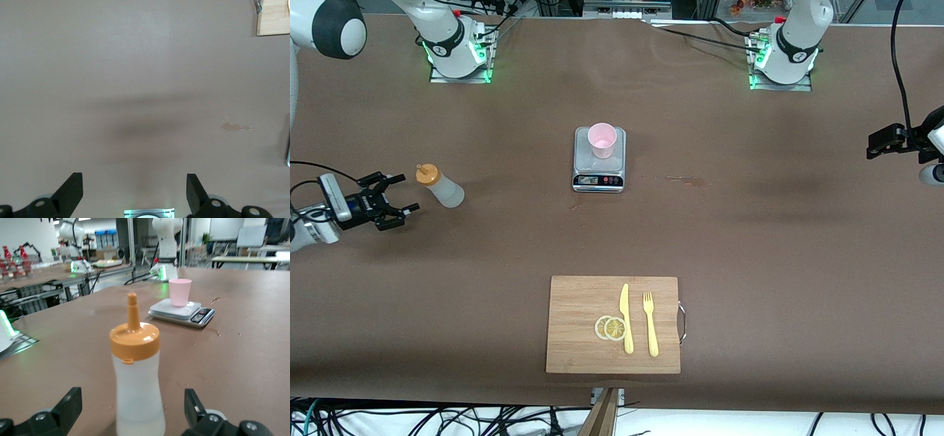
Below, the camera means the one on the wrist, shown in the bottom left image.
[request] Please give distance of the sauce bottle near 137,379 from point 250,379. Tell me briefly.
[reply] Looks like 26.3 centimetres.
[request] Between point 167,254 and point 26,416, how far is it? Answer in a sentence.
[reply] That's roughly 107.8 centimetres.
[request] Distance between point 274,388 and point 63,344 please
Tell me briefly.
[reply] Around 49.3 centimetres.
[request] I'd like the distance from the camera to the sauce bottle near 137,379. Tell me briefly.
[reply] Somewhere near 18.2 centimetres.
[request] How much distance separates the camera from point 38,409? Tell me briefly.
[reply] Maybe 29.0 centimetres.
